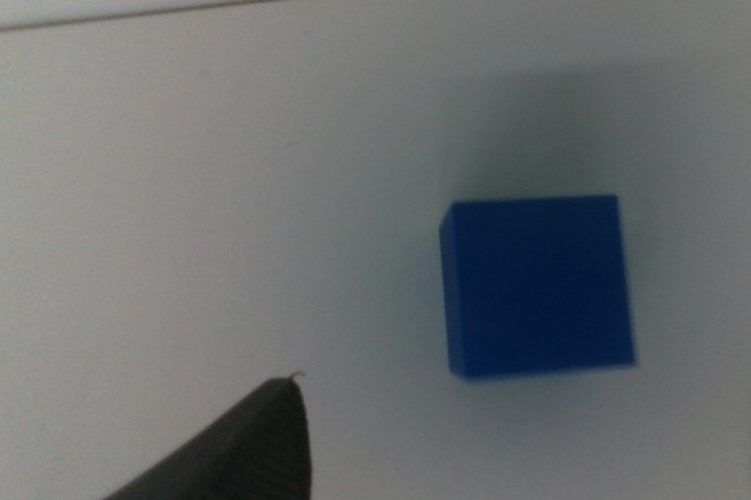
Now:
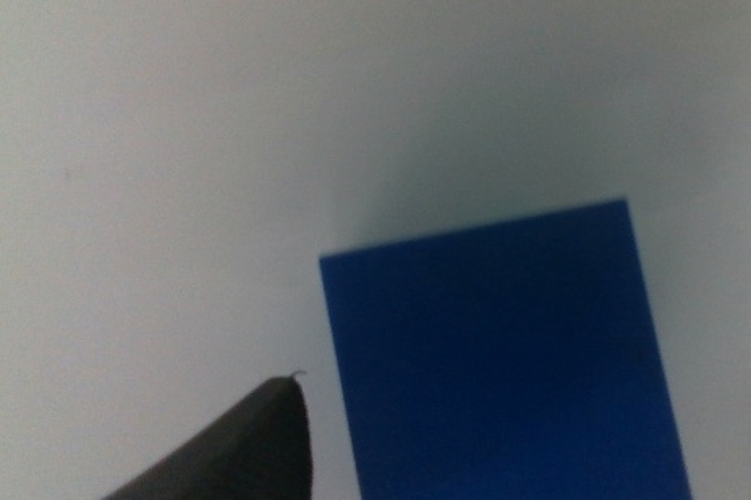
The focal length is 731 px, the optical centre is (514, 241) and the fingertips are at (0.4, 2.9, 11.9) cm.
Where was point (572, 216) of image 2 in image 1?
[586, 197]
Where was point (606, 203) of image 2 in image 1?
[605, 196]
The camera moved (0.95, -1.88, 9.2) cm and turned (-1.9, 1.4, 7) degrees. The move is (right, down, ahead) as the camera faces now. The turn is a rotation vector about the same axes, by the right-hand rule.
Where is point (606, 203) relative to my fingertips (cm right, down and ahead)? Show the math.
Same point in image 1: (605, 196)
Lens distortion: small
With the camera's turn undone = (605, 196) rotated by (1.9, -1.4, -7) degrees = (580, 162)
Shift in y = 162 - 203 = -41 px
Pixels from centre = 162 - 241 = -79 px
Depth = (focal length × move down - pixels from centre × move ahead) / shift = (731 × (-1.88) - (-79) × 9.2) / (-41) = (-1374.28 - (-726.8)) / (-41) = -647.48 / (-41) = 15.8 cm
Right of the camera = (x - centre x) × depth / focal length = (606 - 514) × 15.8 / 731 = 2.0 cm
Down from the camera = (y - centre y) × depth / focal length = (203 - 241) × 15.8 / 731 = -0.8 cm
From the fingertips = (right, down, depth) - fingertips = (2.0, -0.8, 15.8) - (0.4, 2.9, 11.9) = (1.6, -3.7, 3.9) cm
Between the fingers? no
